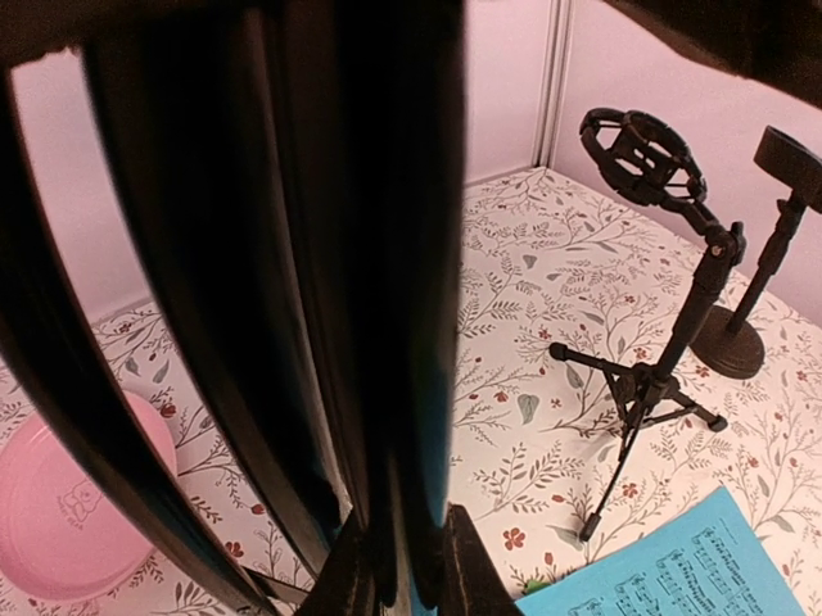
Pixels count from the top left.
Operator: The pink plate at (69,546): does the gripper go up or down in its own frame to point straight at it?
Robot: down
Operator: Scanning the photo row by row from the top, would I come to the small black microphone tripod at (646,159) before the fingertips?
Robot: yes
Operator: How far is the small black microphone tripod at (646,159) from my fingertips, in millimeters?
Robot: 247 millimeters
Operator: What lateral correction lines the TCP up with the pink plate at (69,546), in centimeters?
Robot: 26.0 centimeters left
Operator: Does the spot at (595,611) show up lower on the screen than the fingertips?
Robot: yes
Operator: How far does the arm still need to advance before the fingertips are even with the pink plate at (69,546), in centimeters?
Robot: 6.5 centimeters
